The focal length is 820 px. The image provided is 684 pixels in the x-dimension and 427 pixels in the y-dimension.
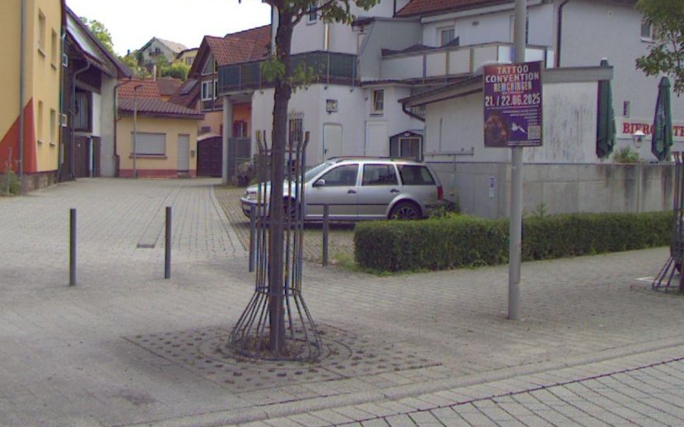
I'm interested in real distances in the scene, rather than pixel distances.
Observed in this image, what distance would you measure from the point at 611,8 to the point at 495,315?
2561cm

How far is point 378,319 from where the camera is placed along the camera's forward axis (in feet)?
27.7

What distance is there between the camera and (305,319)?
819cm

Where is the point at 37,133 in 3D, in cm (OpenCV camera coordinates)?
(-1001, -252, 2587)

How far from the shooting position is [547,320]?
29.3 feet

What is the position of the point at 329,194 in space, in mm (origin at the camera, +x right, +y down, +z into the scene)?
(-294, -381, 17014)

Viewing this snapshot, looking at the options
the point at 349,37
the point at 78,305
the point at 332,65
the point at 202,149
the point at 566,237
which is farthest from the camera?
the point at 202,149

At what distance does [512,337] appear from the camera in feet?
26.2

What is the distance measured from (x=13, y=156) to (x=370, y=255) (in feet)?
49.5

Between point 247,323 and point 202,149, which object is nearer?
point 247,323

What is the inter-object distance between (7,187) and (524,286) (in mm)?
15895

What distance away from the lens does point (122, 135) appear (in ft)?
140

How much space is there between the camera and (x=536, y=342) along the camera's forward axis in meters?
7.95

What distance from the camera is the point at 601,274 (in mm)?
12611

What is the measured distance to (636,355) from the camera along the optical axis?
7.64 meters

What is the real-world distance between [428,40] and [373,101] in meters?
3.87

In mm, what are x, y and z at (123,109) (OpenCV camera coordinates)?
(-11642, -5334, 42339)

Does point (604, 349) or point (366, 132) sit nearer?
point (604, 349)

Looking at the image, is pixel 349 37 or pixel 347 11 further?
pixel 349 37

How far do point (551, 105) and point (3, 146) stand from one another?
1419 cm

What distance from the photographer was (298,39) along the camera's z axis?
119ft

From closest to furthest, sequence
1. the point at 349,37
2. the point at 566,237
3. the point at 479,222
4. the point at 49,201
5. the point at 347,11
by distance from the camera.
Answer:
the point at 347,11 < the point at 479,222 < the point at 566,237 < the point at 49,201 < the point at 349,37

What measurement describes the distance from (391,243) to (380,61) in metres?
21.6
